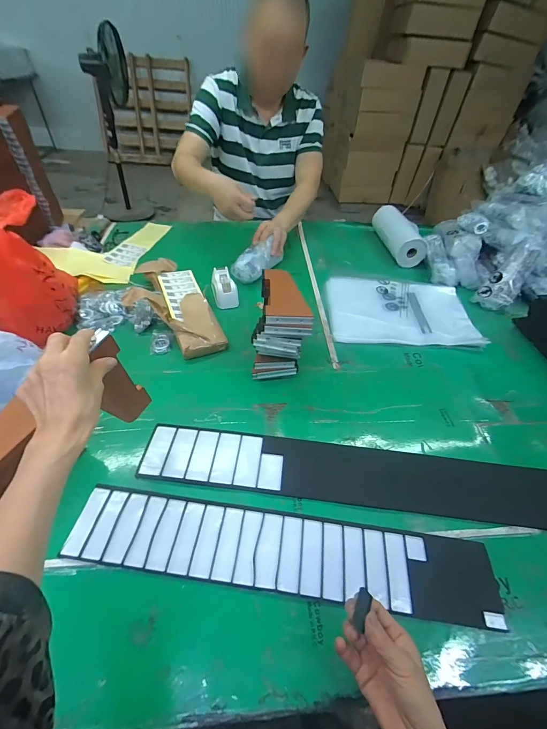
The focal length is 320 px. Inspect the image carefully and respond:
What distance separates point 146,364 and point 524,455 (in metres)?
0.750

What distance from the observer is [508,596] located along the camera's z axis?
41.1cm

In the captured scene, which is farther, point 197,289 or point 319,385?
point 197,289

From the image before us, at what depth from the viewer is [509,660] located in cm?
37.1

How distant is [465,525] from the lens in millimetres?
470

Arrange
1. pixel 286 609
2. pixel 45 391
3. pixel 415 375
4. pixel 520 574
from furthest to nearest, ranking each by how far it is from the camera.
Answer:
1. pixel 415 375
2. pixel 520 574
3. pixel 286 609
4. pixel 45 391

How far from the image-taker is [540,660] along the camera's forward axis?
0.371 metres

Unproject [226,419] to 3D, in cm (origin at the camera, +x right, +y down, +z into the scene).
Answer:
(-8.5, 9.9, 57.8)

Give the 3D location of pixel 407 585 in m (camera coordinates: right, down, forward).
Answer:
(0.173, 0.285, 0.413)

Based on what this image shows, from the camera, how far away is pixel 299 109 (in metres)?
1.049

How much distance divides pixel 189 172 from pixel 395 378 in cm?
75.2

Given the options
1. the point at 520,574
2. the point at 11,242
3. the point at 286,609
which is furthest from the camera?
the point at 11,242

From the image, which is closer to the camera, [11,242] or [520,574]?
[520,574]

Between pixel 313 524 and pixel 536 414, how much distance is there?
1.619 ft

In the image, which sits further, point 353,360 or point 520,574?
point 353,360

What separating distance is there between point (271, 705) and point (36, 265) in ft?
2.395

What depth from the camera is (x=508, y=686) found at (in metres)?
0.356

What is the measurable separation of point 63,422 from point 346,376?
1.691 feet

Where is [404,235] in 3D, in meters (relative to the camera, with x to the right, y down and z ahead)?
(0.393, -0.387, 0.960)

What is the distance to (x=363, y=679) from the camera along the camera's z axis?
31.8 centimetres

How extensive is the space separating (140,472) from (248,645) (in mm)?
268

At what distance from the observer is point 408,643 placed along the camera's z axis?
1.052 ft

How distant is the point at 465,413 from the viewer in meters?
0.619
